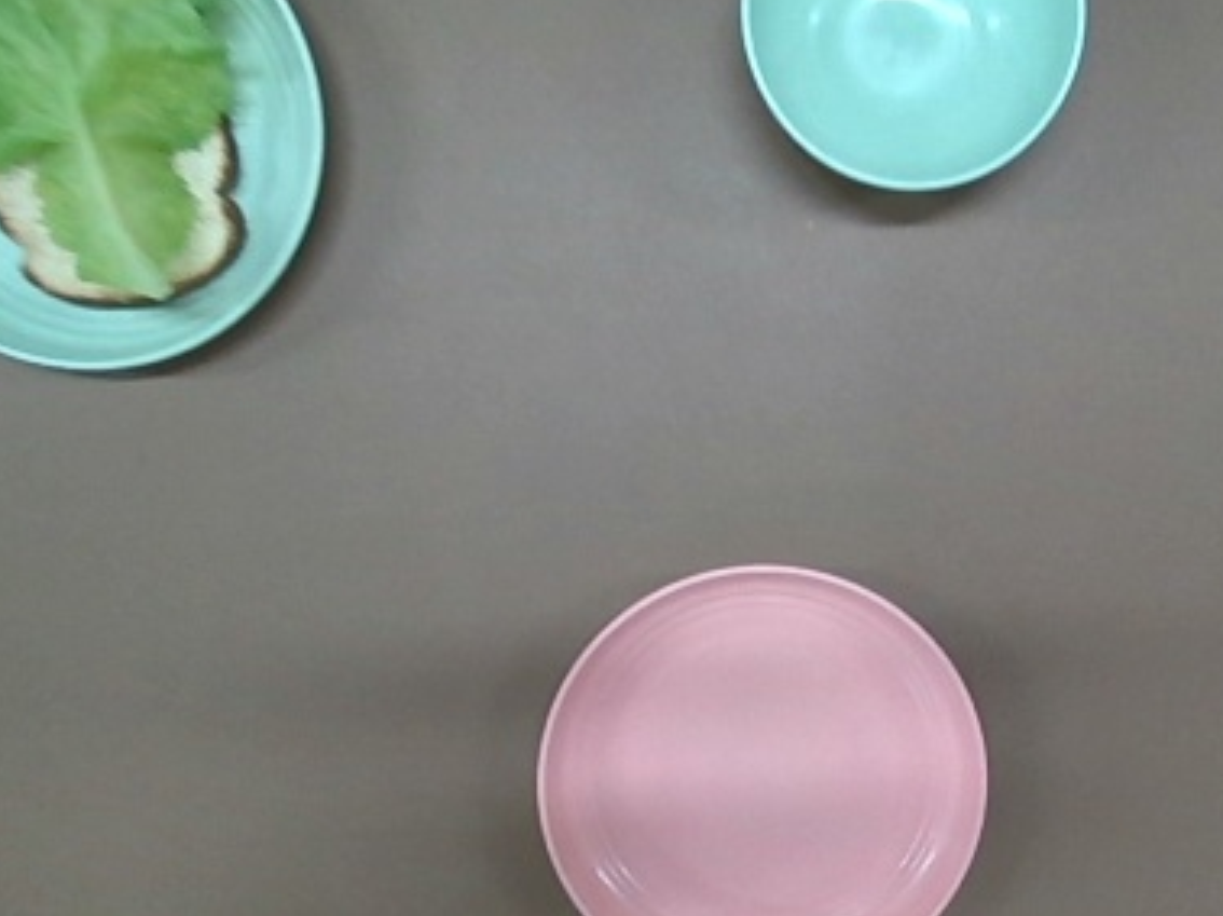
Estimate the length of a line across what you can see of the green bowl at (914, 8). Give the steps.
Physical size: about 13.6 cm
Edges: (742, 11), (1088, 11)
Size in pixels = 1088 - 742 = 346 px
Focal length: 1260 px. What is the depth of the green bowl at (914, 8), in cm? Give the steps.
Depth = focal length * physical size / size in pixels = 1260 * 13.6 / 346 = 49.5 cm
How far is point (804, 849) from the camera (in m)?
0.578
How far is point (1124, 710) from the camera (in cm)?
57.9
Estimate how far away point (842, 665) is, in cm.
56.5
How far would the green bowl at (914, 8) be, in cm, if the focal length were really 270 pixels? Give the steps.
Depth = focal length * physical size / size in pixels = 270 * 13.6 / 346 = 10.6 cm
